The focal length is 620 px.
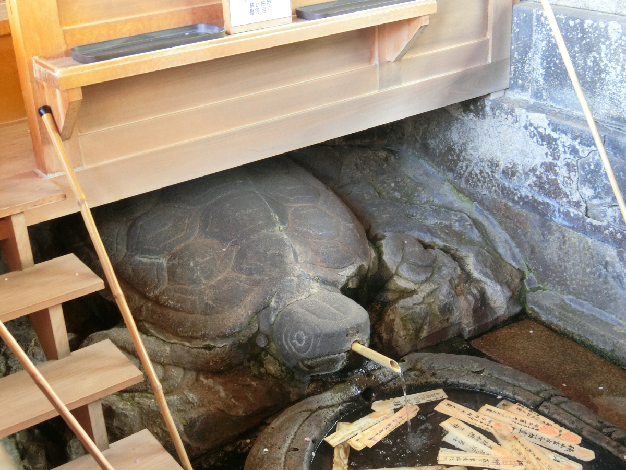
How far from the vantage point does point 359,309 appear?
9.48 feet

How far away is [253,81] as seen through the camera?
2.92 metres

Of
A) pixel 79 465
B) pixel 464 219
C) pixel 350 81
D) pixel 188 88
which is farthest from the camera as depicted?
pixel 464 219

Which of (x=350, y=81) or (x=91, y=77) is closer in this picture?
(x=91, y=77)

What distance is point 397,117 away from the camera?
3.52 m

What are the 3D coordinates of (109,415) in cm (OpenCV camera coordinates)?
(-98, 87, 296)

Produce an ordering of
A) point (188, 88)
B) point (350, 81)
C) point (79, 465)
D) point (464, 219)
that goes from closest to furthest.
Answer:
1. point (79, 465)
2. point (188, 88)
3. point (350, 81)
4. point (464, 219)

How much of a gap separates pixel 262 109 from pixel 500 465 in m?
1.89

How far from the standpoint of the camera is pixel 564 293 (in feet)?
12.6

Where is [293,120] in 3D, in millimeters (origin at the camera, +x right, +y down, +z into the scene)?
(-99, -575, 3102)

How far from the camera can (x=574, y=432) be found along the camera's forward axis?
262 centimetres

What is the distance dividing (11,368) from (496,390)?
232cm

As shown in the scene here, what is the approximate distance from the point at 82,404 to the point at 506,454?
65.4 inches

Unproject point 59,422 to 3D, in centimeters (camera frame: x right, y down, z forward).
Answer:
(-124, 92, 301)

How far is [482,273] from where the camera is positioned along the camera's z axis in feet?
12.5

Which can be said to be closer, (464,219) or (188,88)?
(188,88)

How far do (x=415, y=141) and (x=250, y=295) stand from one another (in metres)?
2.02

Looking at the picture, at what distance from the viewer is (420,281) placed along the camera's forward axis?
3.62m

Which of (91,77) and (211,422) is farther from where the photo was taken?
(211,422)

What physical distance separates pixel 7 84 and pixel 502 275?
3093 mm

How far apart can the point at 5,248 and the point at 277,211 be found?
55.9 inches

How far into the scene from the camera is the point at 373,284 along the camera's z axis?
361 cm

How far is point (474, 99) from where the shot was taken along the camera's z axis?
159 inches
